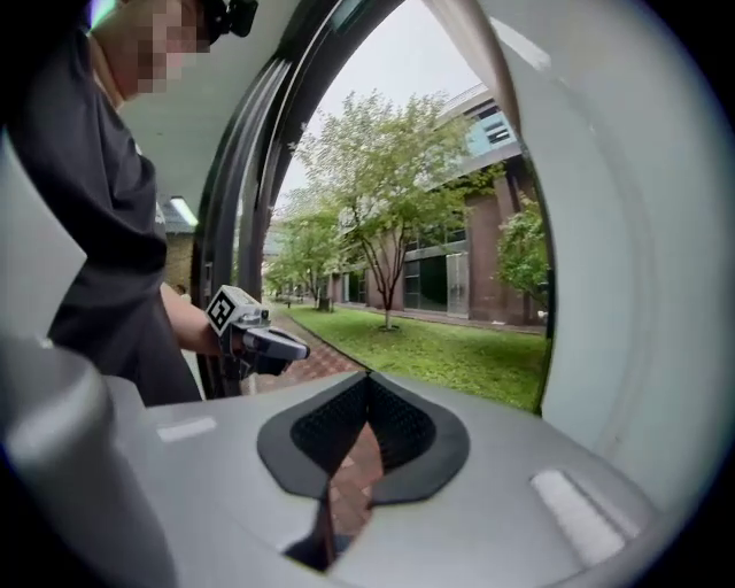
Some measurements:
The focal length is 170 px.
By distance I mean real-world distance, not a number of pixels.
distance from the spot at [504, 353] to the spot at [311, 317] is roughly 608 cm
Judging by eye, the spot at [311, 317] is 648 cm from the camera.
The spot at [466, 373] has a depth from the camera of 202 cm.
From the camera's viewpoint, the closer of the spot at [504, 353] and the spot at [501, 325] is the spot at [504, 353].
